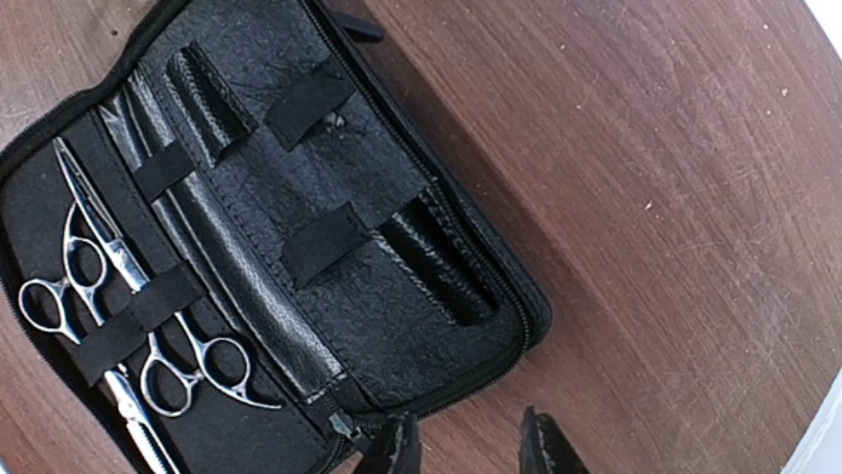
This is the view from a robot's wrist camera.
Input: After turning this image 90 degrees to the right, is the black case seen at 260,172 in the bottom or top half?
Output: top
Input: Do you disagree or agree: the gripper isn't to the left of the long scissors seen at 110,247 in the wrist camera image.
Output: agree
